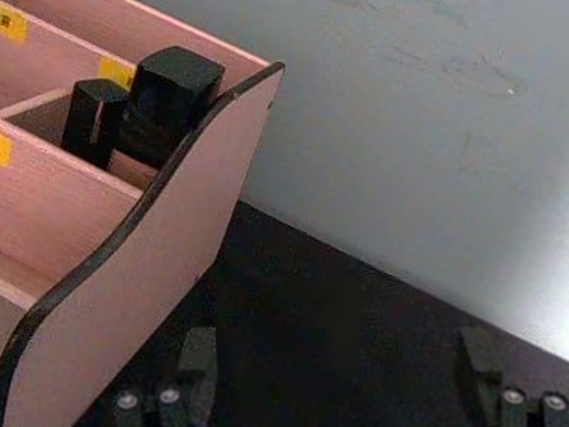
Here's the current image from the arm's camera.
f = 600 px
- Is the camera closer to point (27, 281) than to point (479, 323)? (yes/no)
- yes
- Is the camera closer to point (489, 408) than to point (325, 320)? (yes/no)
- yes
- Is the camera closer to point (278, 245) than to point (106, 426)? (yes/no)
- no
